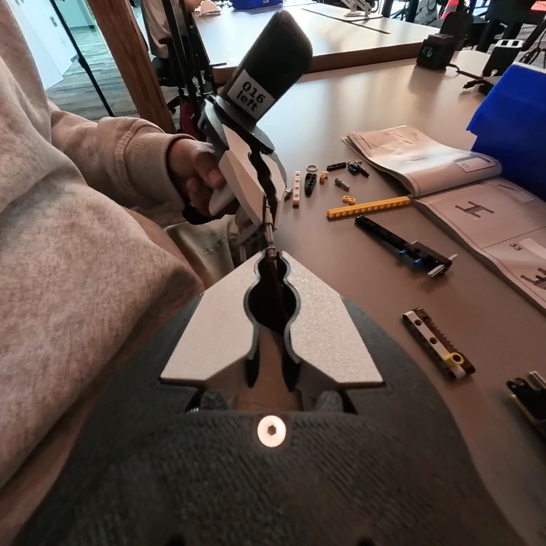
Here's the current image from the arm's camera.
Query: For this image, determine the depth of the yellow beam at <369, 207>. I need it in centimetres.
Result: 27.3 centimetres
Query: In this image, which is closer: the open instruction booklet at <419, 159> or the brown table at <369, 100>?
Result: the open instruction booklet
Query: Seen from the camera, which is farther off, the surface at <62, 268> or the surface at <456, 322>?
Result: the surface at <456, 322>
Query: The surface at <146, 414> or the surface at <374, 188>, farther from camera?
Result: the surface at <374, 188>
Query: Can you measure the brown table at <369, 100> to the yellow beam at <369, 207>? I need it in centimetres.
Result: 37.3 centimetres
